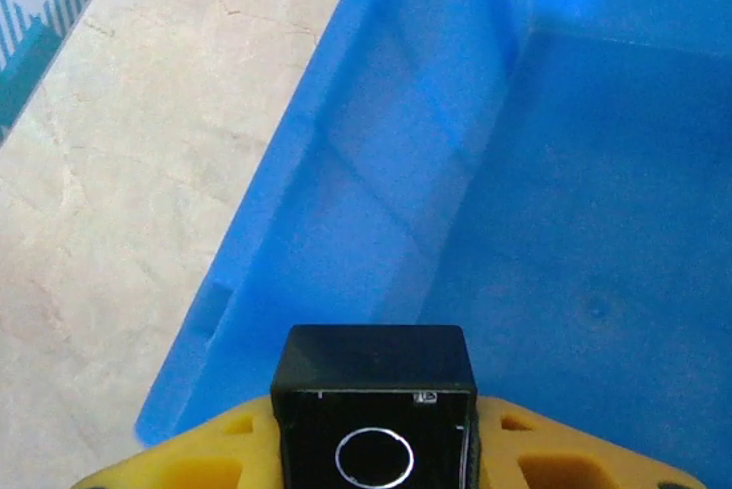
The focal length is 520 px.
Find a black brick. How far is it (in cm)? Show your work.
Location: (373, 372)
Edge pixels: (281, 438), (477, 438)
Size in pixels = 477 - 281 = 196 px
Real size ≈ 2.9 cm
Distance = focal length × real size / size in pixels = 520 × 2.9 / 196 = 7.7 cm
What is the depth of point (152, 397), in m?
0.114
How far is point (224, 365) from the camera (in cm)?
11.7
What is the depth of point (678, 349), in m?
0.173
